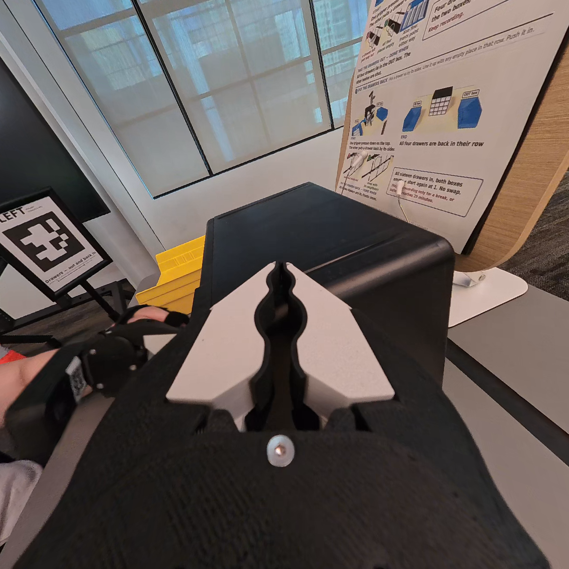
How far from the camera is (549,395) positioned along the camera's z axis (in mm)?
238

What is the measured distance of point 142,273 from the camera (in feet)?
9.048

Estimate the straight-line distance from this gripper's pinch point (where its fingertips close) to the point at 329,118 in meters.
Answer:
3.321

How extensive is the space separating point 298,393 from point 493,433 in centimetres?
27.3

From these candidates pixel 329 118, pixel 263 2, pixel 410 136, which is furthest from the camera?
pixel 329 118

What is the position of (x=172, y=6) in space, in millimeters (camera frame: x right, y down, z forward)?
(-974, -2417, 2079)

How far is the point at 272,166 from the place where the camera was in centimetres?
282.7

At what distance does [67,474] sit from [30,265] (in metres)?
0.756

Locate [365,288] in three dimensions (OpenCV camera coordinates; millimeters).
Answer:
(46, 2, 136)

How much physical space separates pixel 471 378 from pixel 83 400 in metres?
0.613

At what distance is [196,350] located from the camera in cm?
7.8

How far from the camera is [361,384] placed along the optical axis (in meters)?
0.068

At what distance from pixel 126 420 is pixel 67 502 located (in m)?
0.016

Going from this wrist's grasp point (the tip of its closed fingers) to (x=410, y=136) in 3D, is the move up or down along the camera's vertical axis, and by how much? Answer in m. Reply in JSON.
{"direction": "up", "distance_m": 0.163}

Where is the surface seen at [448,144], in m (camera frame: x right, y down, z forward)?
(0.163, -0.140, 0.238)

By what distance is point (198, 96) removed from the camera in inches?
94.56

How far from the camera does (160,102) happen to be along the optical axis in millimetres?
2348

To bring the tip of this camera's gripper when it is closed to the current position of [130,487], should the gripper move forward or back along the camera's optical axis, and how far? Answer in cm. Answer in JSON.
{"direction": "back", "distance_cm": 10.8}

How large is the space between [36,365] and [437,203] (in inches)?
23.24

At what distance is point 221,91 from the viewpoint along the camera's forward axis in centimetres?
243.3

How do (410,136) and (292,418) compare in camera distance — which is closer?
(292,418)

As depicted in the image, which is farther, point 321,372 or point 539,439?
point 539,439

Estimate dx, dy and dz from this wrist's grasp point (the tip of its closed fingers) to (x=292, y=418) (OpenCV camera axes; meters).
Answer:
(0.008, 0.118, 0.033)

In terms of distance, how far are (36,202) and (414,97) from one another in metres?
1.089

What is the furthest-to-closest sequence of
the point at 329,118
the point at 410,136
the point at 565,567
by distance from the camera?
1. the point at 329,118
2. the point at 410,136
3. the point at 565,567

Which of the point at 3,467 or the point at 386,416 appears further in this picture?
the point at 3,467

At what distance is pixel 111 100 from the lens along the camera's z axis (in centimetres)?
225.0
